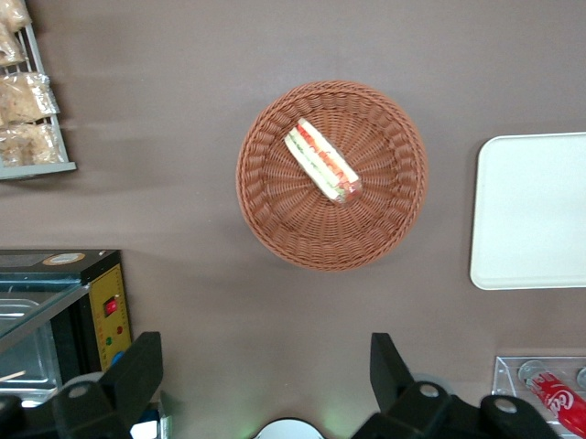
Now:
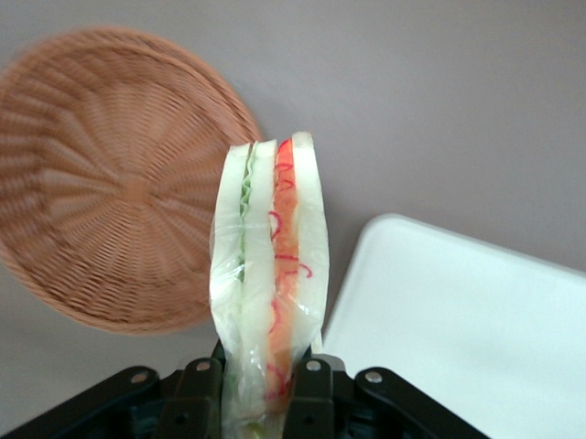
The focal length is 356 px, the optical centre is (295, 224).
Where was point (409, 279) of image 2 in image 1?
[516, 174]
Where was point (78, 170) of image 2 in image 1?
[287, 180]
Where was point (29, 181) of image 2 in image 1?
[263, 196]
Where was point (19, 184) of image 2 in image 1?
[259, 199]
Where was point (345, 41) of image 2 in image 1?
[427, 40]
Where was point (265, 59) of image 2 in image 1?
[380, 70]
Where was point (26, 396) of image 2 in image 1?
[285, 341]
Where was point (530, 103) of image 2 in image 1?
[563, 29]
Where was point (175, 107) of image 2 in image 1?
[337, 119]
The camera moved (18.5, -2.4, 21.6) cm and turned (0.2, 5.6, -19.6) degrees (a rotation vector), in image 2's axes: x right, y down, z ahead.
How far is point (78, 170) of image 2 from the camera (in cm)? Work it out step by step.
Same point in image 1: (287, 180)
Lens distortion: small
Corrected for the turn = (287, 180) rotated by (-0.2, -5.6, 19.6) degrees = (268, 175)
Shift in x = 268 − 78 = 190 px
Pixels from centre = 268 − 295 = -27 px
Depth = (focal length × move right − pixels from centre × move ahead) ÷ shift = (356 × 18.5 − (-27) × 21.6) ÷ 190 = (6586 − (-583.2)) ÷ 190 = 7169.2 ÷ 190 = 37.7 cm
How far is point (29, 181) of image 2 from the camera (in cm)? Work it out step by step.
Same point in image 1: (263, 196)
Lens distortion: small
Corrected for the turn = (263, 196) rotated by (-0.2, -5.6, 19.6) degrees = (239, 182)
Shift in x = 239 − 29 = 210 px
Pixels from centre = 239 − 295 = -56 px
Depth = (focal length × move right − pixels from centre × move ahead) ÷ shift = (356 × 18.5 − (-56) × 21.6) ÷ 210 = (6586 − (-1209.6)) ÷ 210 = 7795.6 ÷ 210 = 37.1 cm
